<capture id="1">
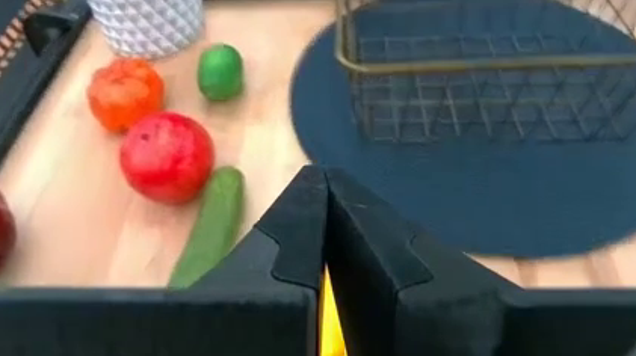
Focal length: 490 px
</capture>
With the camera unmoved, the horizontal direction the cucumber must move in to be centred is right.
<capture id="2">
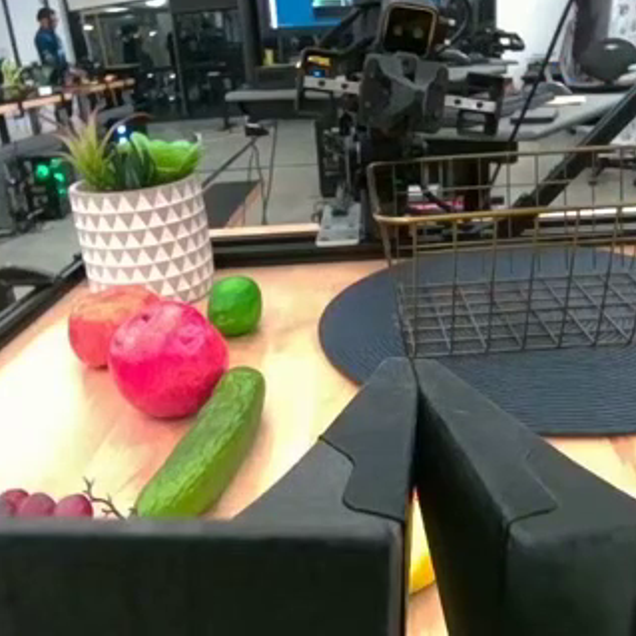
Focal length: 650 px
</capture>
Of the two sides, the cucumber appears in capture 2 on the left.
